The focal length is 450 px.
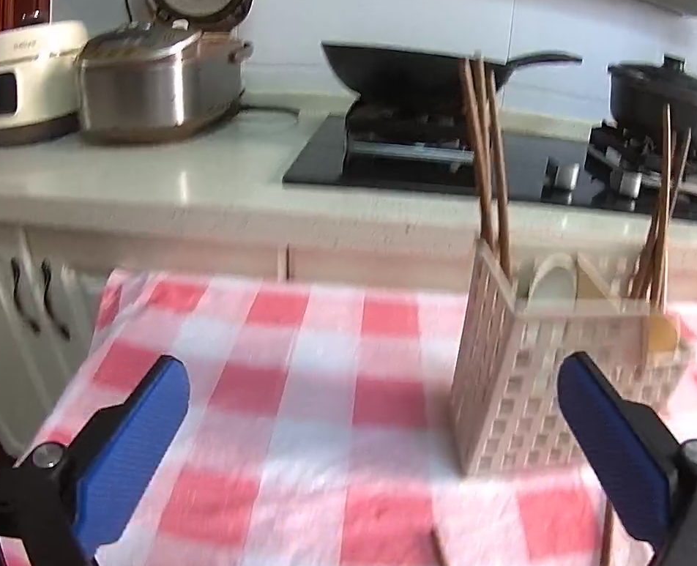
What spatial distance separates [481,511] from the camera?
10.33 inches

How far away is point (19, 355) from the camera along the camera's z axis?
0.633m

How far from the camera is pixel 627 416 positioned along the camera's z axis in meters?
0.080

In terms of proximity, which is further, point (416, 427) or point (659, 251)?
point (416, 427)

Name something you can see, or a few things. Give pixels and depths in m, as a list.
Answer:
- white lattice holder (530, 375): 0.231 m

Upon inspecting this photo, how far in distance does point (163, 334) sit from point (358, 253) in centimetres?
21.5

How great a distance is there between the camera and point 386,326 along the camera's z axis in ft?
1.452

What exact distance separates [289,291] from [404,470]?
24.8 centimetres

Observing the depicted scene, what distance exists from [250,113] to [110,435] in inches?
35.96

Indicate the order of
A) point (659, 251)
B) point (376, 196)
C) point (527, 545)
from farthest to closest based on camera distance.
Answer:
point (376, 196) > point (659, 251) > point (527, 545)

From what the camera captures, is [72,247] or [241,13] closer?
[72,247]

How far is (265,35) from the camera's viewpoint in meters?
0.885

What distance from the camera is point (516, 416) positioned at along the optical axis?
0.249 meters

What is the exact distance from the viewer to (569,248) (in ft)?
0.910

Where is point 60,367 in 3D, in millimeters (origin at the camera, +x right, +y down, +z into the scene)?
(-475, 151, 630)

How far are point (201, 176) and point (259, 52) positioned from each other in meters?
0.540

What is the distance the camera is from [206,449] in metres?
0.300

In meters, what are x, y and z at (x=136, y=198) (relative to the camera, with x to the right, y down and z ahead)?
(-0.236, -0.089, 0.457)
